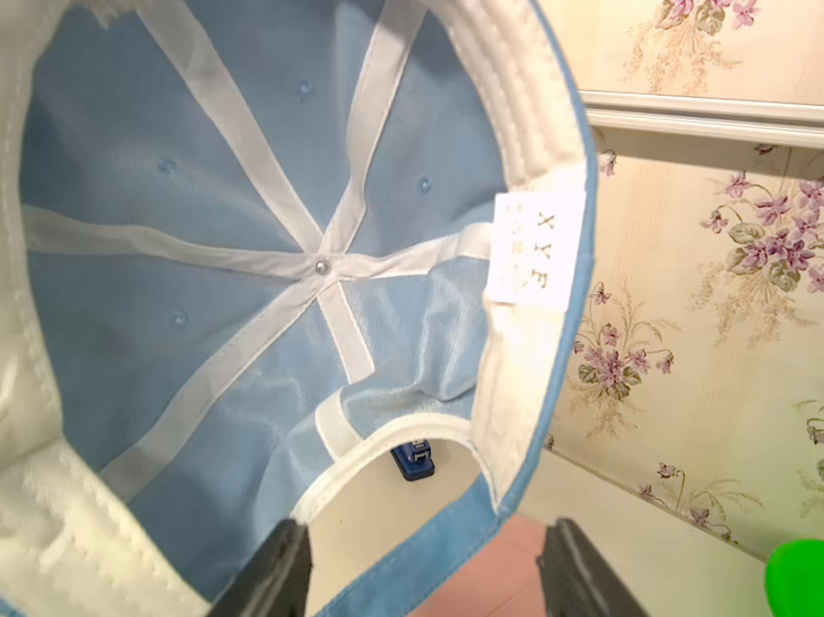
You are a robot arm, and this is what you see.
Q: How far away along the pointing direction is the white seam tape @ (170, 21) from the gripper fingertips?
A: approx. 9.6 centimetres
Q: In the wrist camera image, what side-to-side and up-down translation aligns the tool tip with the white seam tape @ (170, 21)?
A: left by 7.8 centimetres and up by 9.2 centimetres
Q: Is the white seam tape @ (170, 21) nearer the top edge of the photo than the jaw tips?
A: yes
